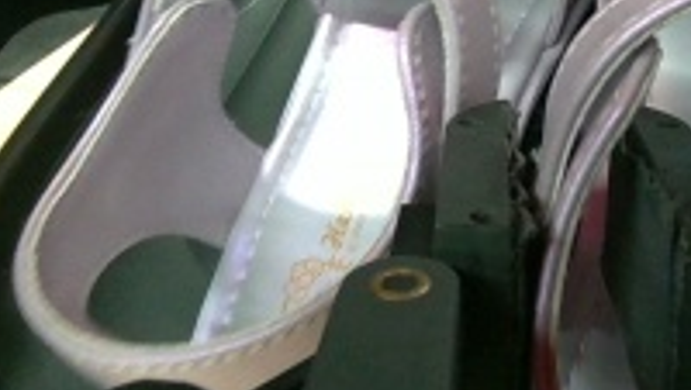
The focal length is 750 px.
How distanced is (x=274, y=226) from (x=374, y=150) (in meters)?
0.03

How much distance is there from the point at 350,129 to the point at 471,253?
8.4 cm

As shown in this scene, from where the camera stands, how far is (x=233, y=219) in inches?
6.13

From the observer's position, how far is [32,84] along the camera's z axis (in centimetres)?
49.7

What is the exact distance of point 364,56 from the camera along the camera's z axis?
164 millimetres

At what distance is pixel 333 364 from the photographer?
0.06 metres

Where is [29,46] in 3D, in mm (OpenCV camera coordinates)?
(-669, -327, 1756)

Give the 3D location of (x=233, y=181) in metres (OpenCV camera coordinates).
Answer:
(-0.021, -0.003, 0.153)

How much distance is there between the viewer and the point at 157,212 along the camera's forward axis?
0.13 meters

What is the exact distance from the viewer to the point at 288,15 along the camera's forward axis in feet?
0.65

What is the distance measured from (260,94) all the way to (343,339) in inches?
5.37

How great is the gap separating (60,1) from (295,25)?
5.648 ft

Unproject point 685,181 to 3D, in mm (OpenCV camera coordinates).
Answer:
(37, -1, 77)

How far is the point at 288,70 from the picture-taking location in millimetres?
193

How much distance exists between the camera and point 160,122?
129mm

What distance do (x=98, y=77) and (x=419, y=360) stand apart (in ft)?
0.56

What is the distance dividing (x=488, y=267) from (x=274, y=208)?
0.09 metres

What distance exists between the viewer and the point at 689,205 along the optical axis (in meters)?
0.07
